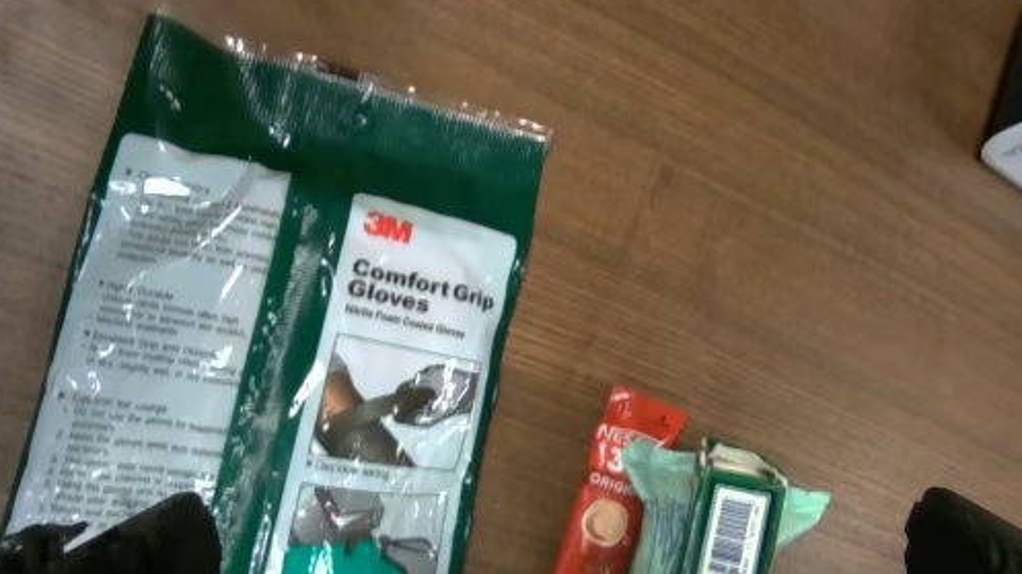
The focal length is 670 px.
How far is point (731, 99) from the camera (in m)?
0.29
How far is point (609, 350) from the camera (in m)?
0.27
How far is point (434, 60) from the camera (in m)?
0.25
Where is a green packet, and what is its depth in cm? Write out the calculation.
Location: (299, 272)
Opposite edges: (62, 307), (488, 418)
Span in the image = √((488 - 62)² + (418 - 307)²) = 440 px
True span ≈ 13.4 cm
Depth = focal length × true span / span in the image = 670 × 13.4 / 440 = 20.4 cm
